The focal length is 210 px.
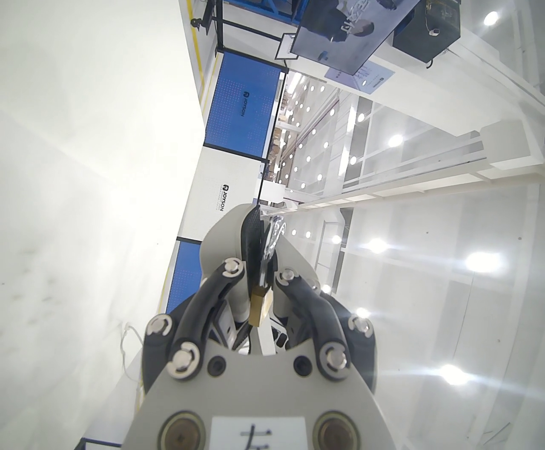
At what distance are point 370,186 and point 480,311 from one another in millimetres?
4591

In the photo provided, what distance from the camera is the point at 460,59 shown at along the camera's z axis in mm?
2490

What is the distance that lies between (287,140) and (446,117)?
31.443 feet

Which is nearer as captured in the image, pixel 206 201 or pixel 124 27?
pixel 124 27

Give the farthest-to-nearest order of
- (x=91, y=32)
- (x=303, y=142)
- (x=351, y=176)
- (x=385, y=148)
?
(x=303, y=142) > (x=351, y=176) > (x=385, y=148) > (x=91, y=32)

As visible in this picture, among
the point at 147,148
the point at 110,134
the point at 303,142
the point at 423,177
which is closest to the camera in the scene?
the point at 110,134

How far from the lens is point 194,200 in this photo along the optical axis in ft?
9.71

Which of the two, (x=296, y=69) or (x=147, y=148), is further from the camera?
(x=296, y=69)

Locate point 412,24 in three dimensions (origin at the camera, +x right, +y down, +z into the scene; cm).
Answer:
(161.5, -219.5, 199.0)

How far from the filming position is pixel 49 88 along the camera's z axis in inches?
4.26

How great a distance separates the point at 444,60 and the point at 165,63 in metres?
3.98

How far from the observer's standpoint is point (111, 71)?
0.509ft

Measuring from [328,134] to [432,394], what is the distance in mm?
10959

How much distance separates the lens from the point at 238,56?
2828 mm

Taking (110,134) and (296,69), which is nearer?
(110,134)

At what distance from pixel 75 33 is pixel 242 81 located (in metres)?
3.38

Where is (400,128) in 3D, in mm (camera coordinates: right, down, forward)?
(4679, -3347, 6802)

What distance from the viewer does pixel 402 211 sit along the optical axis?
267.71 inches

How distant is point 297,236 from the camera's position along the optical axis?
12883 mm

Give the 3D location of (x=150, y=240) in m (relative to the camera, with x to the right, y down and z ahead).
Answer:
(-0.207, 0.029, 0.367)

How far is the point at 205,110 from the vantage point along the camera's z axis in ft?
9.32

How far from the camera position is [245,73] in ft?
9.40

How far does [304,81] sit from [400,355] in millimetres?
13139
